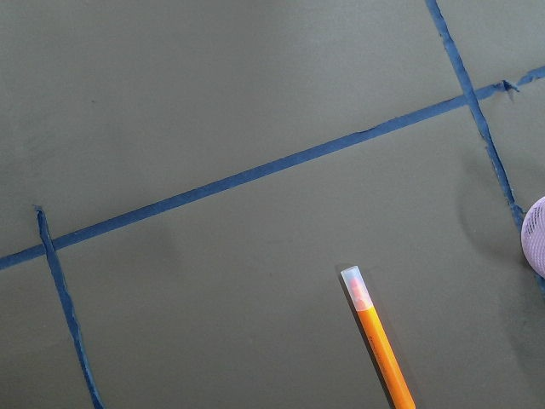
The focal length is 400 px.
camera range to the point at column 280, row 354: 34.5 centimeters
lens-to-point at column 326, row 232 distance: 35.2 centimeters
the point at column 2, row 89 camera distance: 35.9 centimeters
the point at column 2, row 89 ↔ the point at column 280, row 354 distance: 34.7 centimeters
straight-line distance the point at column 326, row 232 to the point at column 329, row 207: 2.2 centimeters
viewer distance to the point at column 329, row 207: 35.4 centimeters
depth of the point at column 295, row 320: 34.7 centimeters
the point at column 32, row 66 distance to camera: 36.1 centimeters
